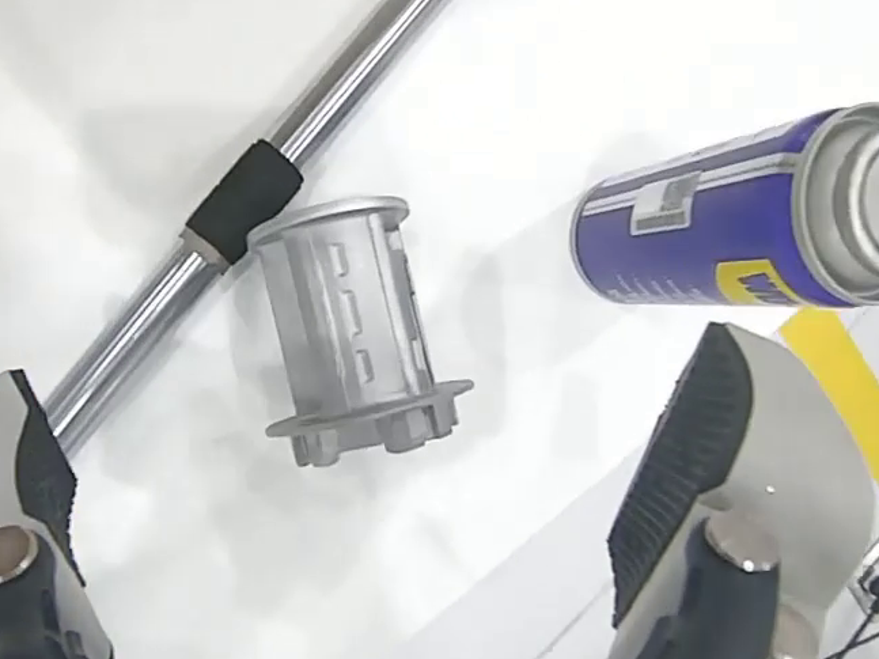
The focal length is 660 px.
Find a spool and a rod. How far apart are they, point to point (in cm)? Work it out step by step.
Spool: pixel (351, 328), depth ≈ 19.4 cm
Rod: pixel (338, 93), depth ≈ 20.7 cm
Gap in the image plane ≈ 7.5 cm
Depth gap = 20.7 − 19.4 = 1.3 cm
Straight-line distance = √(gap in the image plane² + depth gap²) = √(7.5² + 1.3²) = 7.6 cm
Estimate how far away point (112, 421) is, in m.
0.206
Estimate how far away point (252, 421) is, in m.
0.217
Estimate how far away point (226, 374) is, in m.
0.214
